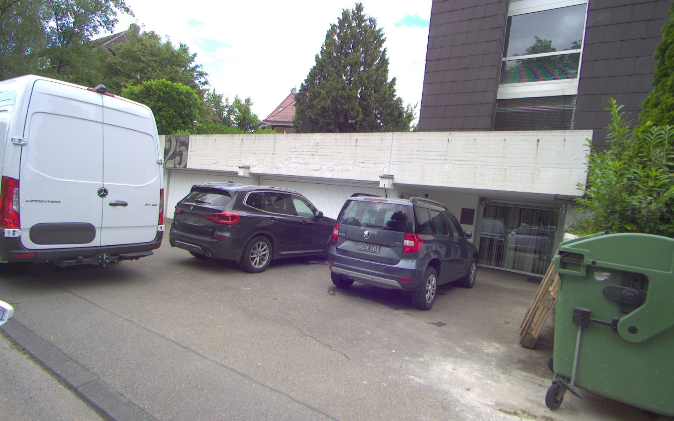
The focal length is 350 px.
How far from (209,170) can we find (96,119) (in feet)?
28.9

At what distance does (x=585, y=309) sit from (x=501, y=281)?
639 centimetres

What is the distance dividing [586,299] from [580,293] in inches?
2.2

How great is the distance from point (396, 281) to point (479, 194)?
5729 mm

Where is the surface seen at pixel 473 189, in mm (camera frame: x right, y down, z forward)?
(3263, -700, 8409)

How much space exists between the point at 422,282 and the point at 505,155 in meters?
4.54

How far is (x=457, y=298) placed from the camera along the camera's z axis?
6.46m

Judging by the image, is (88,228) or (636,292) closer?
(636,292)

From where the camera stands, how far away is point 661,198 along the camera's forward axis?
3.69 meters

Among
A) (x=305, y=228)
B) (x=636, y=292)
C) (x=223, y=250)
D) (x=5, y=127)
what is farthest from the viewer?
(x=305, y=228)

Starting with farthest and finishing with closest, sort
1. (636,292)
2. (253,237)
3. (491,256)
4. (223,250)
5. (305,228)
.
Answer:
(491,256)
(305,228)
(253,237)
(223,250)
(636,292)

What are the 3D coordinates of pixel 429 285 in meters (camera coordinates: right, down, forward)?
(1.36, 0.94, 5.16)

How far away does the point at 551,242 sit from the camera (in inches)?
393

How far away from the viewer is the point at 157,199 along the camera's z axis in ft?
17.7

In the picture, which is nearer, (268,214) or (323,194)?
(268,214)

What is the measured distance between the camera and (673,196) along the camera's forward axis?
141 inches

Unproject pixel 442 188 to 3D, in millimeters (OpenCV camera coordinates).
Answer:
(2758, -789, 9162)

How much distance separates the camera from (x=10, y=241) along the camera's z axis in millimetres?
3945

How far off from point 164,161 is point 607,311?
18.9ft

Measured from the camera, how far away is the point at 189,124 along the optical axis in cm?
1582

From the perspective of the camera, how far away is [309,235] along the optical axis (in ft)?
25.9

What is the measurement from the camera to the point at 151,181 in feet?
17.4

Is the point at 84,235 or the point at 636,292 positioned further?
the point at 84,235
